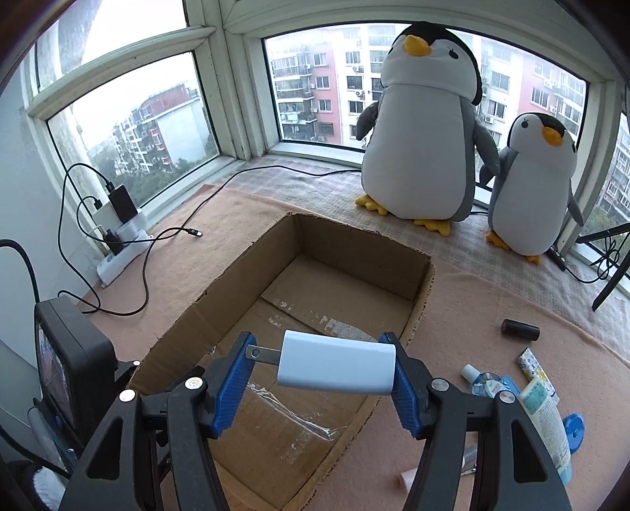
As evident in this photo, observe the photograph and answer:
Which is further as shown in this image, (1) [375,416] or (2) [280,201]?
(2) [280,201]

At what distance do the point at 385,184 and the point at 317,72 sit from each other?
308 mm

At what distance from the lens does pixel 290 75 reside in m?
0.404

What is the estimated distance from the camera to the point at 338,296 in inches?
10.16

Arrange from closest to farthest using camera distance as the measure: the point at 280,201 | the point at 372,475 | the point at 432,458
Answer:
1. the point at 432,458
2. the point at 372,475
3. the point at 280,201

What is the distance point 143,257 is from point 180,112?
1.120 ft

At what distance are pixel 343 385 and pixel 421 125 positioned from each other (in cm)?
29.6

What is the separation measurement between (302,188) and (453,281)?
30.6 centimetres

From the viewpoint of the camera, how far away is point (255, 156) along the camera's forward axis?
0.556 metres

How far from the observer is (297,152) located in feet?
1.682

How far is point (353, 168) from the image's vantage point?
458 millimetres

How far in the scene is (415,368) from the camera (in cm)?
8.4

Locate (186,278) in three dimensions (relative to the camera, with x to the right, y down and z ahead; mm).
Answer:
(-182, 7, 307)

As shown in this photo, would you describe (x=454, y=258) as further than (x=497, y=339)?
Yes

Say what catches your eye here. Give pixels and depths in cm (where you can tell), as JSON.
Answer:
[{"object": "pale green tube", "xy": [545, 425]}, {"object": "blue round lid", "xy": [574, 429]}, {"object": "small blue-liquid bottle", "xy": [482, 383], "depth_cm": 16.4}, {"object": "patterned tube", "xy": [534, 366]}, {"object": "open cardboard box", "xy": [421, 315]}, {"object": "black cable", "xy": [144, 267]}]

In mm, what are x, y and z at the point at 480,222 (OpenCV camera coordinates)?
(269, -83, 328)

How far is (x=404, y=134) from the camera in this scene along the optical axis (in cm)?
25.8

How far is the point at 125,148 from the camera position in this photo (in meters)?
0.336
